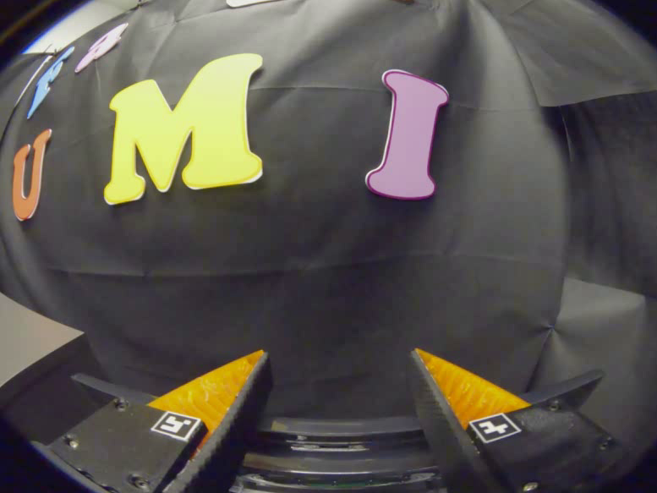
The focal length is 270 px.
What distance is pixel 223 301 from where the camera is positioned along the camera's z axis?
0.480 m

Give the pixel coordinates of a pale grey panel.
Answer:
(8, 338)

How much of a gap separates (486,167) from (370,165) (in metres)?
0.217

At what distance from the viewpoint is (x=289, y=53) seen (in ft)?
1.225

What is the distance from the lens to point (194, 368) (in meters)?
0.519

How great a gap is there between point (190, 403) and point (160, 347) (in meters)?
0.584

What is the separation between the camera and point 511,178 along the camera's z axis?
16.10 inches

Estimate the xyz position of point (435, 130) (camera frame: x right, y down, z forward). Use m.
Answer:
(0.187, -0.241, 0.421)

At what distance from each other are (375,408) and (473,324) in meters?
0.335

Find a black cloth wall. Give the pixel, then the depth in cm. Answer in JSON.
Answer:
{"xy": [321, 283], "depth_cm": 47.4}

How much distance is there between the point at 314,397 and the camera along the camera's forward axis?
0.536m

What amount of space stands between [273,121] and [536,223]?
529 millimetres

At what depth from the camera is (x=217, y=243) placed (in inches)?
17.93

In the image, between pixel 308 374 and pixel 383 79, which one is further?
pixel 308 374

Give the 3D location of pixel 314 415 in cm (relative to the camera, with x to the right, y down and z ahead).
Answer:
(-4.2, 48.0, 55.1)

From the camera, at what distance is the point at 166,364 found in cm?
51.9

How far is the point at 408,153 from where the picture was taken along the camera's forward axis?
1.399 ft
